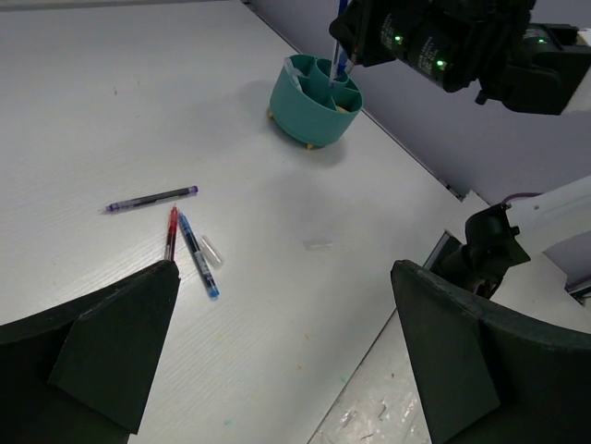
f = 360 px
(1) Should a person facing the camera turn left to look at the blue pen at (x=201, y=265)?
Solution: no
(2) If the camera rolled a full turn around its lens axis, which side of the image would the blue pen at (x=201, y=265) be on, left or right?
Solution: left
